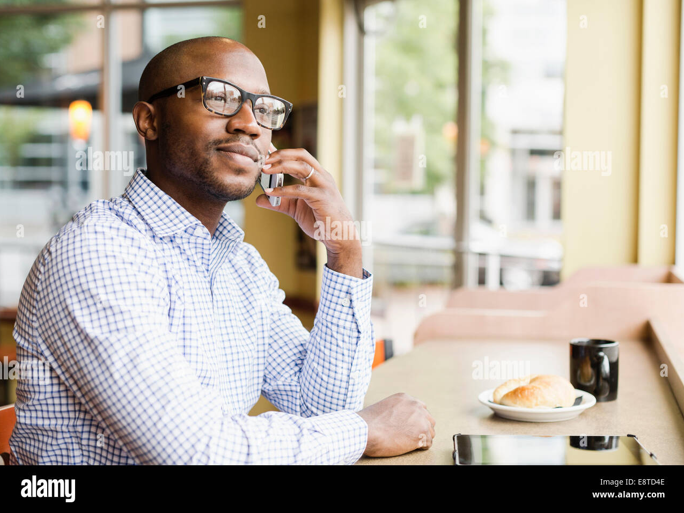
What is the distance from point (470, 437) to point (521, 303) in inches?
64.3

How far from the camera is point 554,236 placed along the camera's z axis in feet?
16.6

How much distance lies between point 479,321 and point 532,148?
10.2ft

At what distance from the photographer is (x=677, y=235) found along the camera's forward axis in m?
2.86

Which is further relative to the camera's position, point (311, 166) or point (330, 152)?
point (330, 152)

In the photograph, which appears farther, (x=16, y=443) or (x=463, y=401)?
(x=463, y=401)

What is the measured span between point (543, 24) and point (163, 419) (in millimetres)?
4175

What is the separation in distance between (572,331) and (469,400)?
2.79ft

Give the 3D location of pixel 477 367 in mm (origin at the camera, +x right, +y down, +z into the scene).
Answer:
(386, 317, 1924)

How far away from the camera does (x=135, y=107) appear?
1400 mm

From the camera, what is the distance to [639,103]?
3.03 m

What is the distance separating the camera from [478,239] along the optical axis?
15.2ft

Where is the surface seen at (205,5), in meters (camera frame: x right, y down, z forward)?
(-1.16, -2.13, 5.73)

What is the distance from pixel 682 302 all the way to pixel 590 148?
1.16 meters

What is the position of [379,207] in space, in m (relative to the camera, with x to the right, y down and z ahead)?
(0.29, -0.38, 5.28)

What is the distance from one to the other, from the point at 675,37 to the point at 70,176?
6773mm

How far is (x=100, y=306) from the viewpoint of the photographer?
982mm

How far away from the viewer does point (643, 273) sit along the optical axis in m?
2.86

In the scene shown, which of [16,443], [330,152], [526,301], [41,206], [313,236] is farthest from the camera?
[41,206]

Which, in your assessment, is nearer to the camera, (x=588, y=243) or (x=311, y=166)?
(x=311, y=166)

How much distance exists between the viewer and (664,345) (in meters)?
1.81

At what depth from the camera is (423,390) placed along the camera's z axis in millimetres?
1668

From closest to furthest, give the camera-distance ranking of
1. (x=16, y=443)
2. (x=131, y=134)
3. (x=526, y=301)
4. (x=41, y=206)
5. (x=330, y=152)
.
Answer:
(x=16, y=443)
(x=526, y=301)
(x=330, y=152)
(x=131, y=134)
(x=41, y=206)
